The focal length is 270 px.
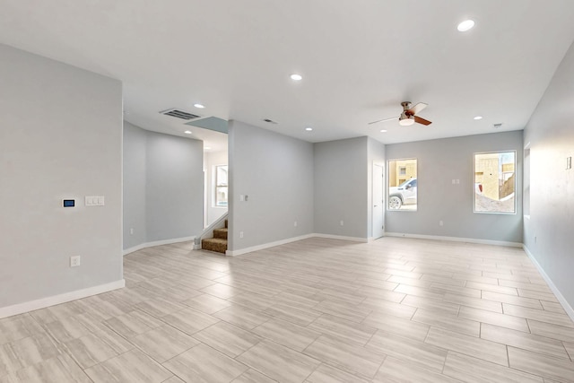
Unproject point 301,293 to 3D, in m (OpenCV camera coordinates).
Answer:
(0.19, 1.31, 3.45)

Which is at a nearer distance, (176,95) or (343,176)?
(176,95)

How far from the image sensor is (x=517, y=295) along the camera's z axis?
133 inches

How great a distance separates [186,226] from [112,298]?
4.09m

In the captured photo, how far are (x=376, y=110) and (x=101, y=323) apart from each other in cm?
492

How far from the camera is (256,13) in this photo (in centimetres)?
224

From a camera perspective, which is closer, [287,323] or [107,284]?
[287,323]

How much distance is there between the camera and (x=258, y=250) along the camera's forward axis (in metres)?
6.03

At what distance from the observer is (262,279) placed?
4.03 m

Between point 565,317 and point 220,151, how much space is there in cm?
925

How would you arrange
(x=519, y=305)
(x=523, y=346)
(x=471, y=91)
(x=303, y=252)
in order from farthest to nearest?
(x=303, y=252)
(x=471, y=91)
(x=519, y=305)
(x=523, y=346)

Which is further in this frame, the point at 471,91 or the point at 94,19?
the point at 471,91

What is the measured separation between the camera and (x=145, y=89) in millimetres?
3904

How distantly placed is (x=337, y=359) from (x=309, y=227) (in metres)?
5.85

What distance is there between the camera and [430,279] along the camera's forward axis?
401cm

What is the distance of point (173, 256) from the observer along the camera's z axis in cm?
546

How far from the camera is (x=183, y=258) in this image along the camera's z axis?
5332mm

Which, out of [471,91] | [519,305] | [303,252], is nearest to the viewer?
[519,305]

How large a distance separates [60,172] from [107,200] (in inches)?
22.7

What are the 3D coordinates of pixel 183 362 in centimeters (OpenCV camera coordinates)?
(-78, 129, 203)

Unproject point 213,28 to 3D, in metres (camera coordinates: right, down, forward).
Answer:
(-0.67, -1.49, 2.46)

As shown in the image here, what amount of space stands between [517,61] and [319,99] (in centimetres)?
242

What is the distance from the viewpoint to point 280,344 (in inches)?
89.7
